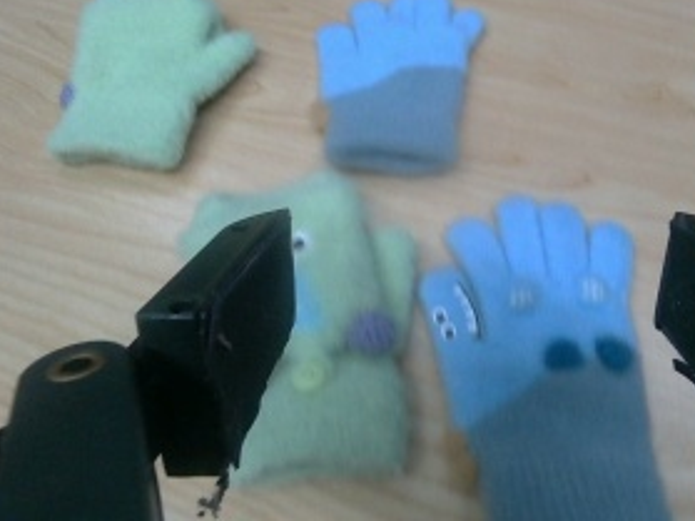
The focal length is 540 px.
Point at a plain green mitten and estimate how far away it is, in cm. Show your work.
Location: (143, 73)
Edge pixels: (72, 58), (214, 96)
Size in pixels = √((214 − 72)² + (96 − 58)²) = 147 px
Physical size ≈ 7.2 cm
Distance from the camera = focal length × physical size / size in pixels = 540 × 7.2 / 147 = 26.4 cm
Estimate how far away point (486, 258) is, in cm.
21.4
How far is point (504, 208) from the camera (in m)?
0.23
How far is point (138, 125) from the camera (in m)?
0.23
